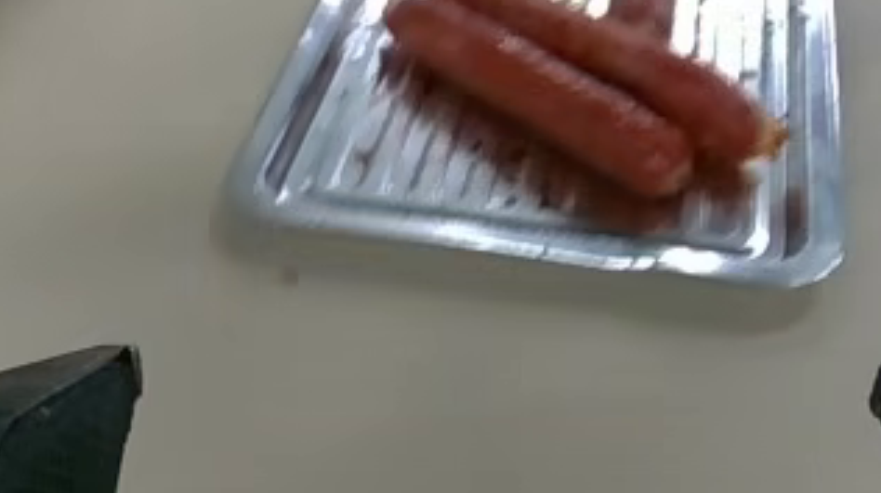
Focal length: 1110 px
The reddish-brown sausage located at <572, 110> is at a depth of 29.1 cm.
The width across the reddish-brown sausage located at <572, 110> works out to 2.0 cm.
